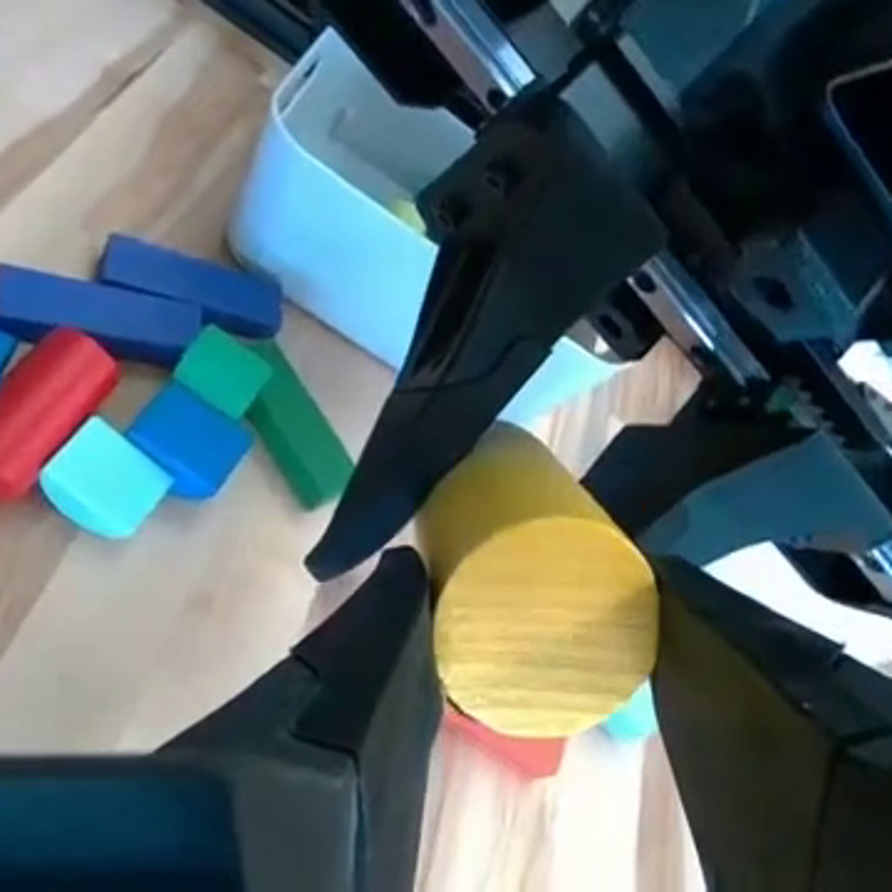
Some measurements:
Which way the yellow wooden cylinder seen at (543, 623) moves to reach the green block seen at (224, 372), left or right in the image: left.
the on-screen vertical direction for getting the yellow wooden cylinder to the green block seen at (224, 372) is up
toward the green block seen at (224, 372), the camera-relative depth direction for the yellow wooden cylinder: farther
